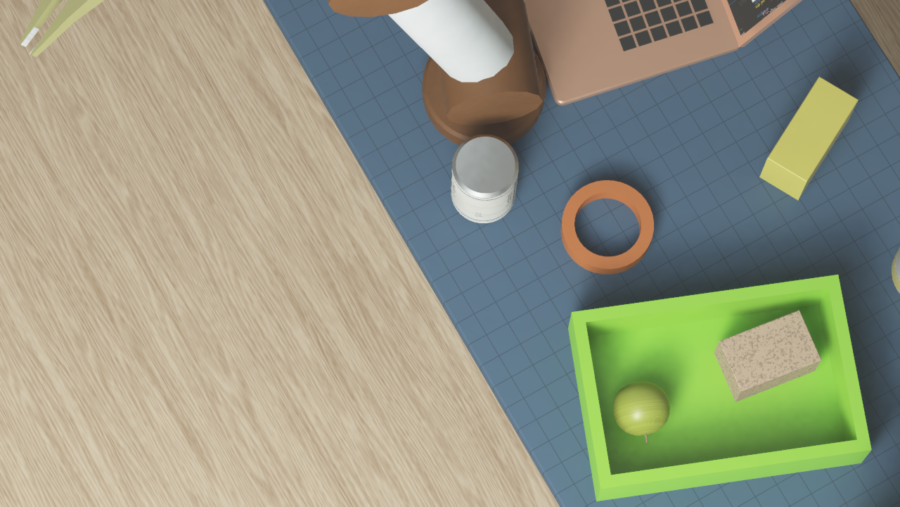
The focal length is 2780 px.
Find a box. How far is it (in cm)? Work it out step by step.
Position in the image: (808, 138)
Edges: (777, 187), (839, 89)
Span in pixels = √((839 - 777)² + (187 - 89)²) = 116 px
Actual span ≈ 13.2 cm
Depth = focal length · actual span / span in pixels = 2780 · 13.2 / 116 = 316.3 cm
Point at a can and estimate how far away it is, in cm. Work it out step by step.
Position in the image: (484, 178)
Edges: (451, 178), (517, 178)
Span in pixels = 517 - 451 = 66 px
Actual span ≈ 7.2 cm
Depth = focal length · actual span / span in pixels = 2780 · 7.2 / 66 = 303.3 cm
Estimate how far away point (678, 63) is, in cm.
321.8
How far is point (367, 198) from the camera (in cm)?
391.3
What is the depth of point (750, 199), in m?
3.19
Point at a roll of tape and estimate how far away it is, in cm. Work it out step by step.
Position in the image: (617, 194)
Edges: (607, 180), (607, 274)
Span in pixels = 274 - 180 = 94 px
Actual span ≈ 10.9 cm
Depth = focal length · actual span / span in pixels = 2780 · 10.9 / 94 = 322.4 cm
